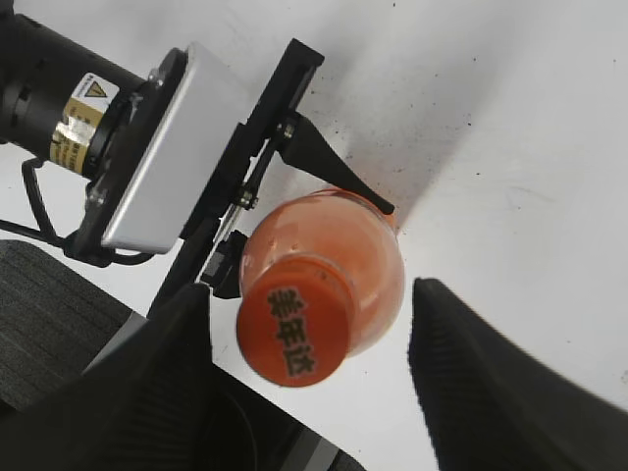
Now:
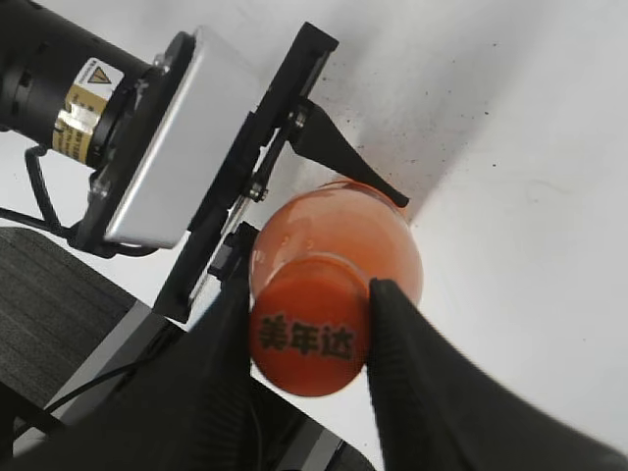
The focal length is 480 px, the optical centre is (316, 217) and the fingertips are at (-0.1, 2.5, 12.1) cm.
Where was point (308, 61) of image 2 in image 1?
[296, 75]
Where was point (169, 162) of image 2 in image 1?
[163, 170]
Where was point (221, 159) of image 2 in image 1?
[212, 168]
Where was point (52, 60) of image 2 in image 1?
[51, 75]
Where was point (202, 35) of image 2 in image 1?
[194, 51]
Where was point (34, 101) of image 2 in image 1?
[33, 114]
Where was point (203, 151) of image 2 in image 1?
[196, 159]
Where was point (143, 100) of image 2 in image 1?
[138, 113]
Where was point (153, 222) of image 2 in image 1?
[149, 227]
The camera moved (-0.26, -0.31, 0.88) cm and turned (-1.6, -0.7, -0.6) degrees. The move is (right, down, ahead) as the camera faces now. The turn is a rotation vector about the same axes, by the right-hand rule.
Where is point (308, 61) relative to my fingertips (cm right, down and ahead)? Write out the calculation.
Same point in image 1: (296, 75)
Lens distortion: small
With the camera's turn undone = (296, 75) rotated by (1.6, 0.7, 0.6) degrees = (303, 60)
Shift in x = 303 − 308 = -5 px, too small to triangulate
Estimated depth ≈ 22.8 cm
Right of the camera = (x − centre x) × depth / focal length = (308 − 316) × 22.8 / 480 = -0.4 cm
Down from the camera = (y − centre y) × depth / focal length = (61 − 217) × 22.8 / 480 = -7.4 cm
From the fingertips = (right, down, depth) − fingertips = (-0.4, -7.4, 22.8) − (-0.1, 2.5, 12.1) = (-0.3, -9.9, 10.7) cm
Would the fingertips close on that exact spot? no
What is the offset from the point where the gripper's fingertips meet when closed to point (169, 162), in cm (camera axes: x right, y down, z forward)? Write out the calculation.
Same point in image 1: (163, 170)
Lens distortion: small
With the camera's turn undone = (163, 170) rotated by (1.6, 0.7, 0.6) degrees = (170, 155)
Shift in y = 155 − 162 = -7 px, too small to triangulate
Estimated depth ≈ 14.9 cm
Right of the camera = (x − centre x) × depth / focal length = (169 − 316) × 14.9 / 480 = -4.6 cm
Down from the camera = (y − centre y) × depth / focal length = (162 − 217) × 14.9 / 480 = -1.7 cm
From the fingertips = (right, down, depth) − fingertips = (-4.6, -1.7, 14.9) − (-0.1, 2.5, 12.1) = (-4.5, -4.2, 2.8) cm
Would the fingertips close on that exact spot? no
